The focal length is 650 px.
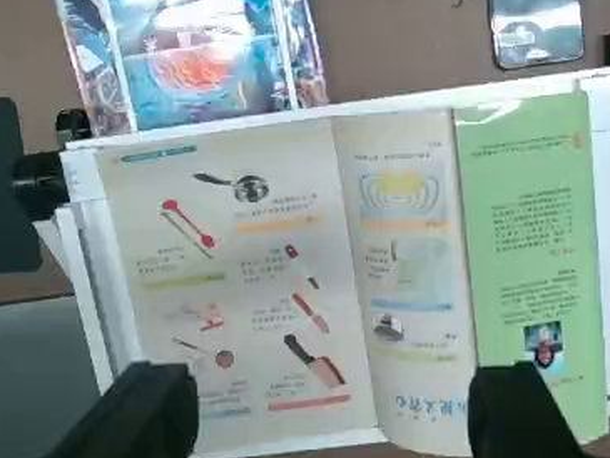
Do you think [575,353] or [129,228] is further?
[129,228]

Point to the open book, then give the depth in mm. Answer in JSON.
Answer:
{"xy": [321, 286], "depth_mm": 474}

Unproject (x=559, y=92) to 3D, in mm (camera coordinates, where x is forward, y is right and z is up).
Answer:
(422, 174, 93)

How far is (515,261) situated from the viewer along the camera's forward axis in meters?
0.406

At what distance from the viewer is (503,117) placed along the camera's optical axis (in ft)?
1.262

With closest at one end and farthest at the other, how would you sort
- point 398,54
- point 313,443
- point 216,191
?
point 216,191
point 313,443
point 398,54

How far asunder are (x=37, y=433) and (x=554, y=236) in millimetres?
538

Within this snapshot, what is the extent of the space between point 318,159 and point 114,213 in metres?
0.150

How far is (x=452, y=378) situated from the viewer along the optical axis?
0.436 metres

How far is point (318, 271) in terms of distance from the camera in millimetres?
471

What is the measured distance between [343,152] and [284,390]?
0.187 metres

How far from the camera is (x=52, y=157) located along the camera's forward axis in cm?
47.3

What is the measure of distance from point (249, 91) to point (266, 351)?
8.59 inches

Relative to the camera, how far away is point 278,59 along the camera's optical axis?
548mm

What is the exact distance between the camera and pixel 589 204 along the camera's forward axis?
40.0cm

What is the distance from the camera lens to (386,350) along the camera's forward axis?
456mm

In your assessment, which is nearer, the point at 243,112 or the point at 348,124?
the point at 348,124

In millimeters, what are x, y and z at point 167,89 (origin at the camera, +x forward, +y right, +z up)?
(545, -113, 117)
